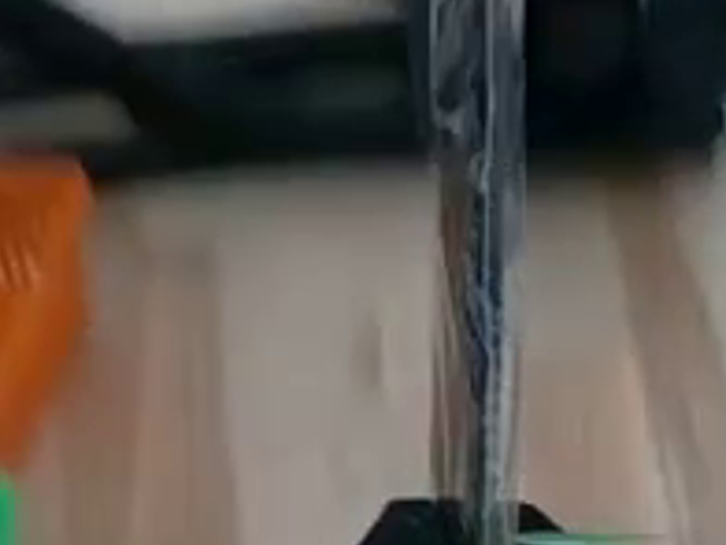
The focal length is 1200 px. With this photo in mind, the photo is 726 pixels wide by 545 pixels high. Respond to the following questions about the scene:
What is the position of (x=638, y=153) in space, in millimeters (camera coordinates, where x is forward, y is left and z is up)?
(467, -106, 45)

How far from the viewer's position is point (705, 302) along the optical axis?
0.424 m

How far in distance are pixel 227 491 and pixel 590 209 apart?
6.86 inches

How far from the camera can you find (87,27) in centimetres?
43.9

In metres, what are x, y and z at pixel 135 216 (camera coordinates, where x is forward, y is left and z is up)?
(0.476, 0.090, 0.021)

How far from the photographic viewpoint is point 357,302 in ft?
1.439

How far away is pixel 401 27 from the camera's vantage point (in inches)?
19.85

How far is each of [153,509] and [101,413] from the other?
0.045 meters

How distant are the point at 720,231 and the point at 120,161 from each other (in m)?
0.232

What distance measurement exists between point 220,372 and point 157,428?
0.099 ft

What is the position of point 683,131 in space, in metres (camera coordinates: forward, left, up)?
(0.452, -0.119, 0.052)

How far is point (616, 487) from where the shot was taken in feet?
1.247

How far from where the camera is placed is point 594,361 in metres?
0.412

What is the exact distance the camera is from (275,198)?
47.6 cm

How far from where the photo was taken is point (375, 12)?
0.523 m

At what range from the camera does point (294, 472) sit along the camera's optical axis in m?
0.394

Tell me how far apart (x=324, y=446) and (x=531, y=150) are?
5.74 inches

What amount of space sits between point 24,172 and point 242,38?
0.129 metres
